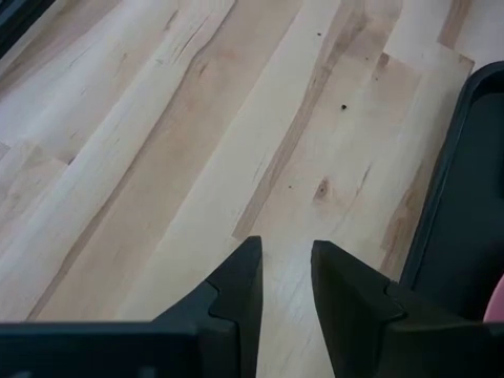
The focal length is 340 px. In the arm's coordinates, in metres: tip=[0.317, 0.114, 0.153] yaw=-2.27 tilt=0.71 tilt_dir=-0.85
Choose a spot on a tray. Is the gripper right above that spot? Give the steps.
Tray: at (448, 210)
Going straight down, the gripper lands at: (245, 290)
Gap right in the picture ~ 0.173 m
Gap up in the picture ~ 0.067 m
Picture right, in the arm's axes = (cos(yaw), sin(yaw)) = (cos(-2.27), sin(-2.27)) = (-0.644, -0.765)
Picture up, in the arm's axes = (-sin(yaw), cos(yaw)) = (0.765, -0.644)
Move = gap right * picture right + gap up * picture up = 0.173 * (-0.644, -0.765) + 0.067 * (0.765, -0.644) = (-0.060, -0.175) m
New position = tip + move = (0.317, 0.114) + (-0.060, -0.175) = (0.257, -0.061) m
Length of the move = sqrt((-0.060)**2 + (-0.175)**2) = 0.185 m
Lined up (within 0.02 m)? 0.185 >= 0.02, so no
